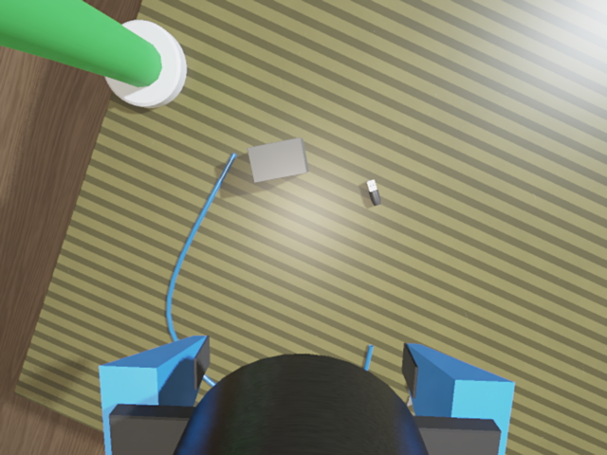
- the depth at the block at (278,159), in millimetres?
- 406 mm
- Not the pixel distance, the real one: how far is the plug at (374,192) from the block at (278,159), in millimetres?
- 118 mm
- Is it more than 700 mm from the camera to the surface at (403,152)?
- No
